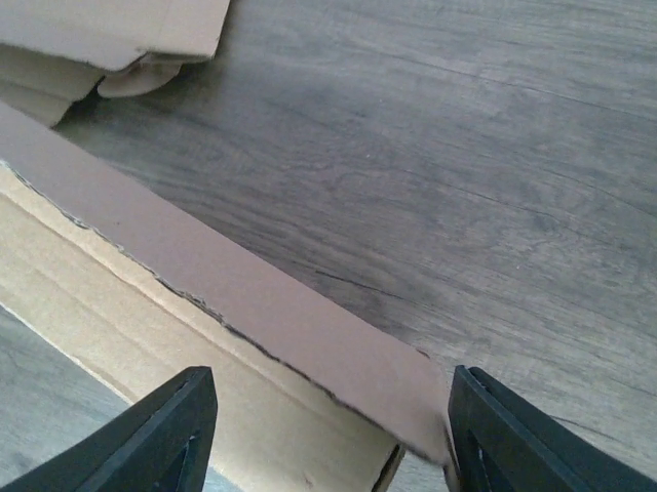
From where this photo was taken, how far away is point (627, 353)? Tell me briefly. Approximately 12.2 inches.
Estimate the camera's range to point (414, 274). Tell me briefly. 13.1 inches, roughly.
quick q: point (162, 345) farther from cam than point (201, 67)? Reply YES or NO. NO
What distance is there between point (263, 96) and point (201, 67)? Tell me briefly. 2.9 inches
What's the depth of point (404, 235) in this frame? Tell me briefly. Around 13.5 inches.
Work out how far point (263, 96) is from the camera's viewpoint. Tell me briefly. Somewhere near 15.2 inches.
How far does point (654, 183) lie from the point of view of this shot? Tell me briefly. About 13.7 inches.
For the log: distance between point (404, 235) and point (654, 183)? Tell me briefly. Estimated: 8.9 inches.
